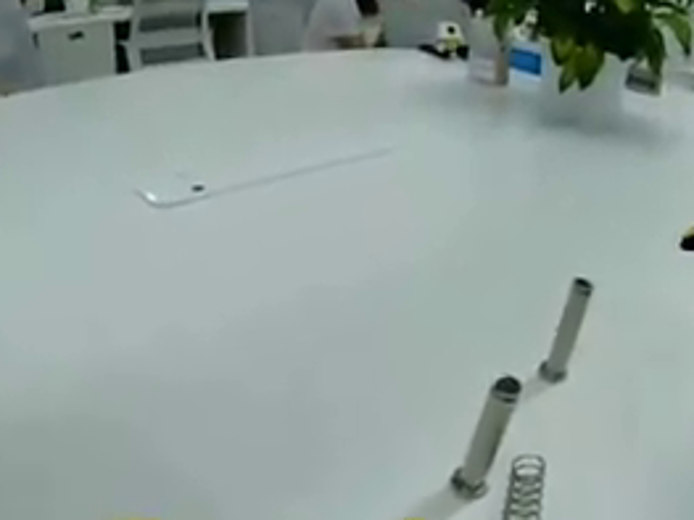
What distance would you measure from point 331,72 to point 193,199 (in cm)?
64.5

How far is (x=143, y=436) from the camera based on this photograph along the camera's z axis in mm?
230

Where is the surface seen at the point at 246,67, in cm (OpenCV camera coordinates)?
(-19.3, -38.3, 104.7)

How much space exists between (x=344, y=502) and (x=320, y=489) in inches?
0.46

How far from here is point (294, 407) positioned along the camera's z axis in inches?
10.14

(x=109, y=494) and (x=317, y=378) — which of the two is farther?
(x=317, y=378)

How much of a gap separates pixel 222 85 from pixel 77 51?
6.850ft

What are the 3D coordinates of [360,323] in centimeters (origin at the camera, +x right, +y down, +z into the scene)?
(0.8, 3.7, 32.4)

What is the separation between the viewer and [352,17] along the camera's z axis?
172.7cm

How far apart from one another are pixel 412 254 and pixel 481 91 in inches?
27.48

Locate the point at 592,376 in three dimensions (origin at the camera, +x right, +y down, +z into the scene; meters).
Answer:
(0.142, 0.065, 0.293)

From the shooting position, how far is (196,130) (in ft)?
2.104

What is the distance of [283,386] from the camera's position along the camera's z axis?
27.1 centimetres

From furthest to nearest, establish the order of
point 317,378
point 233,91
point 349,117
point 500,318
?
point 233,91, point 349,117, point 500,318, point 317,378

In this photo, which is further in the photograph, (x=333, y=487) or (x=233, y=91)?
(x=233, y=91)

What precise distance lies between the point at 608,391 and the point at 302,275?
8.06 inches

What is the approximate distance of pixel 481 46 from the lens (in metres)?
0.992

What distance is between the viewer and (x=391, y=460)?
0.234 m

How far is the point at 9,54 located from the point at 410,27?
1.090m

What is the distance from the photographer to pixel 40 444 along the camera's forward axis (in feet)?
0.705

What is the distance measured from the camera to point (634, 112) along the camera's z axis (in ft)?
3.409

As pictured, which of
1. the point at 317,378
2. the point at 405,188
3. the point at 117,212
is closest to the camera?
the point at 317,378

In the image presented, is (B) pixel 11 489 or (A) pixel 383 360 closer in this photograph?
(B) pixel 11 489
